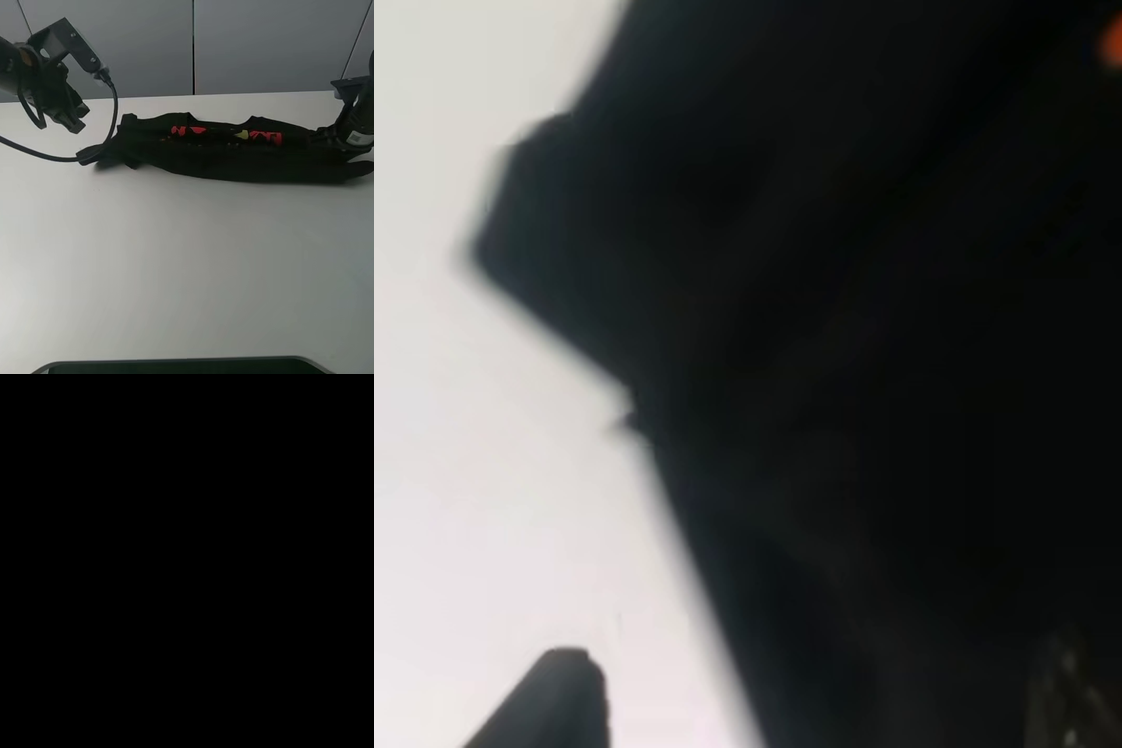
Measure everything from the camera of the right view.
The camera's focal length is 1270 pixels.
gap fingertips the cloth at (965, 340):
8.9 cm
